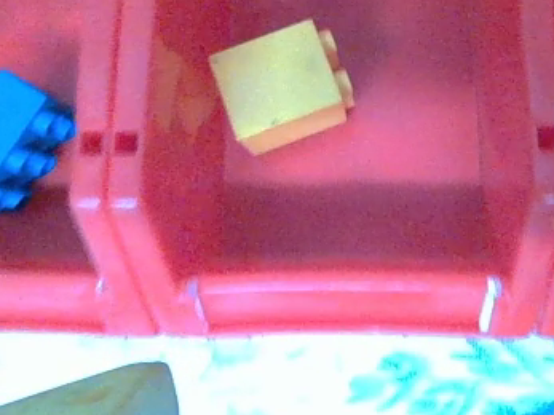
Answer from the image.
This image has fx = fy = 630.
Q1. How far does the TCP still need to travel forward to reach the level of the blue lego (cm)? Just the number.
A1. 12.4

Q2. Relative to the gripper, how far over to the left or right is the blue lego (cm)? Just the number. Count right as positive.
A2. -12.6

